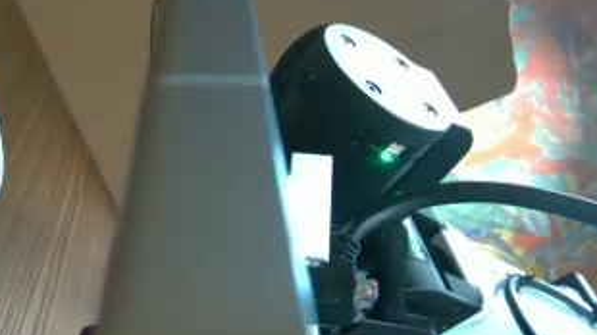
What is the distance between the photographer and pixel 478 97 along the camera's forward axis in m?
1.013

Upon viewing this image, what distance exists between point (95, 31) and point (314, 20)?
310mm

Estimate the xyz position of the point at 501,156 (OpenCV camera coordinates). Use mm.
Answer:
(835, -42, 2789)

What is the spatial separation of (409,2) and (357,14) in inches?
2.91

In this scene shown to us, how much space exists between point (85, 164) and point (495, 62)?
628 mm

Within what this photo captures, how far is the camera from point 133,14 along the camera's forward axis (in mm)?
849

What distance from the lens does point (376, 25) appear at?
3.024ft

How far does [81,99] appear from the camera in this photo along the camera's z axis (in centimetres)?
89.8

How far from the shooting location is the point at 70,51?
861 millimetres

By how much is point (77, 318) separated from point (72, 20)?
417mm

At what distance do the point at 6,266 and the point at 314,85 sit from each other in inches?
17.99

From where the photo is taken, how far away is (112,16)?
846 mm

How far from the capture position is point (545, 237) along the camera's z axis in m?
3.033

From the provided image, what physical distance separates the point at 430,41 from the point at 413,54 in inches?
1.18

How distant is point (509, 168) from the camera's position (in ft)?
9.292

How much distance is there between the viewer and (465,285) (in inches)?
12.56

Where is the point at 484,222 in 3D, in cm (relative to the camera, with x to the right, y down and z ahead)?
(81.3, 24.8, 294.9)

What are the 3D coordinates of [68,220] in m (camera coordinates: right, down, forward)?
(-0.286, 0.066, 0.742)
